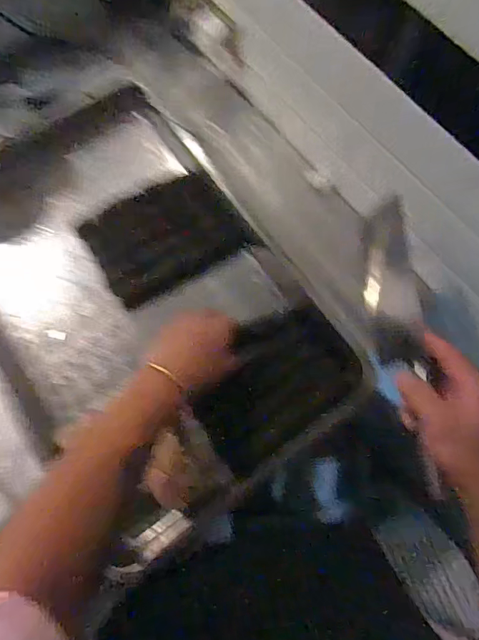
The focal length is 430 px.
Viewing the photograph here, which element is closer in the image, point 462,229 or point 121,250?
point 462,229

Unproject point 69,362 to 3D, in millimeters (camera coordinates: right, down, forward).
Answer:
(-232, 58, 583)

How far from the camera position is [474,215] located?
48.9 centimetres

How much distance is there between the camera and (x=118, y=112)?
26.27 inches

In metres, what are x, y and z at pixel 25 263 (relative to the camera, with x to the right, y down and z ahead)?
(-0.301, -0.079, 0.599)

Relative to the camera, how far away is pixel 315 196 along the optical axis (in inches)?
26.68

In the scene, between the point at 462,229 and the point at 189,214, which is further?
the point at 189,214

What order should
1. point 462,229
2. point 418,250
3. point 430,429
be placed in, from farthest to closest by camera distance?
1. point 418,250
2. point 462,229
3. point 430,429

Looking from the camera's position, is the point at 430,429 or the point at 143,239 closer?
the point at 430,429

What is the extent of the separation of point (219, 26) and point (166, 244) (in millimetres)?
334

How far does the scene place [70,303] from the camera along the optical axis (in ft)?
1.96

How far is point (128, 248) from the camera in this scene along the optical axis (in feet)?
2.00

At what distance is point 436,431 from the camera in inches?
16.88

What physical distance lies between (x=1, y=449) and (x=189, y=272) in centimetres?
33.8

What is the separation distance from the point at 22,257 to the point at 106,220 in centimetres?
12.7

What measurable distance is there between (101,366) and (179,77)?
0.51 m

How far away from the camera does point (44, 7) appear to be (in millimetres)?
660

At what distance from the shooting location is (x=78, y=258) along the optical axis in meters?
0.61

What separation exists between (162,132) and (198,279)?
240 mm

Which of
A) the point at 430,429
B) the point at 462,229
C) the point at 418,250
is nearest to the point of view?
the point at 430,429

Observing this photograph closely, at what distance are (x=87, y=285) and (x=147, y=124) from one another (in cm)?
27.1

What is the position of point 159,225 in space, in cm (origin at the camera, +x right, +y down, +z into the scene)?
(-11.6, -13.5, 61.4)

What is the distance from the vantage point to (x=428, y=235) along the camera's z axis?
551 millimetres
